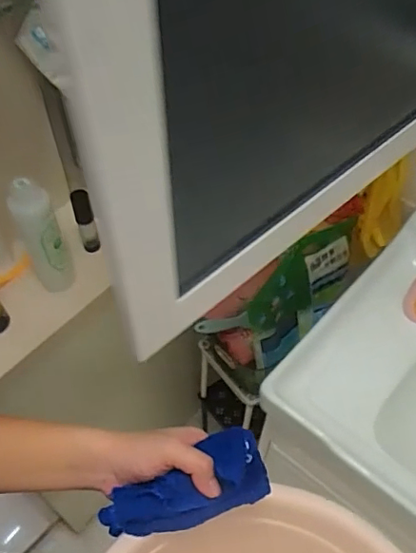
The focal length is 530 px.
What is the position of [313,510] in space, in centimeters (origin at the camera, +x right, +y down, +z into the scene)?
(10.0, 22.6, 48.3)

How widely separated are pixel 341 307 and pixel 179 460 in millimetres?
550

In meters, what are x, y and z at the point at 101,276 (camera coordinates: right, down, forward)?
(-0.182, 0.010, 0.903)

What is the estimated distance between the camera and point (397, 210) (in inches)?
39.97

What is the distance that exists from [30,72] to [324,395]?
63.4cm

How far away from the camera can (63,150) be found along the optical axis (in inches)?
36.00

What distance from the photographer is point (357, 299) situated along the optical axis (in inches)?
36.24

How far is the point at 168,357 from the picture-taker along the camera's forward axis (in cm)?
113.4

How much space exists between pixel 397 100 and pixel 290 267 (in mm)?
333

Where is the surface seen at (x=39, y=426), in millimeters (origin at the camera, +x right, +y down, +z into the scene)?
(-152, 138, 459)

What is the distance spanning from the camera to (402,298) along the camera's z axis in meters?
0.931

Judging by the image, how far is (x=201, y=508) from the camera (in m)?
0.423

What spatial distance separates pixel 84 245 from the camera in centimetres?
93.2

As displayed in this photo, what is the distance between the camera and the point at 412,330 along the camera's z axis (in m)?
0.910

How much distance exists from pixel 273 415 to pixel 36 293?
45.2 cm

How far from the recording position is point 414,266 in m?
0.944
